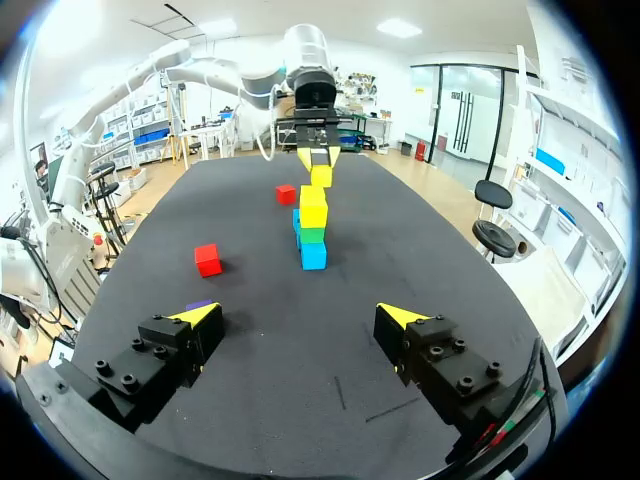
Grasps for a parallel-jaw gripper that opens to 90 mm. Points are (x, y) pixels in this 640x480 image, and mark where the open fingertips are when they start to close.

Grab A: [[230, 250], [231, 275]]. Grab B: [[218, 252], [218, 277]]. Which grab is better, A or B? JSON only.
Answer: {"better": "B", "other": "slips"}

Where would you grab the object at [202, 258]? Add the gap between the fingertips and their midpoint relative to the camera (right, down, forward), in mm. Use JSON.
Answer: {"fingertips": [[192, 269], [228, 261]], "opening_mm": 53, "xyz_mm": [-132, 45, 268]}

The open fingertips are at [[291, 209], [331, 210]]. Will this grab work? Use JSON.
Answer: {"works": true}

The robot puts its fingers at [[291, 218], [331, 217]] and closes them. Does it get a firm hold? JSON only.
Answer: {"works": true}

